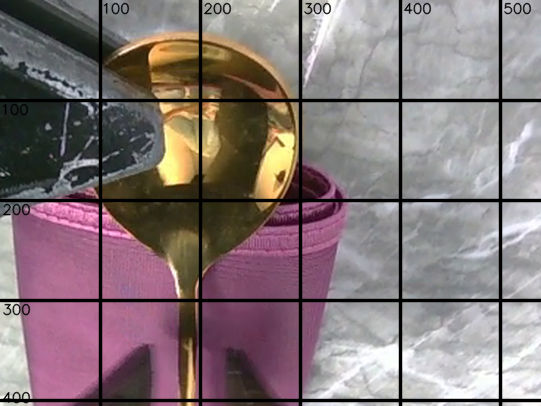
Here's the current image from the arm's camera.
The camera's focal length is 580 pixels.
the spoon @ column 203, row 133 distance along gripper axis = 1.1 cm
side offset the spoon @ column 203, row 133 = 0.5 cm to the right
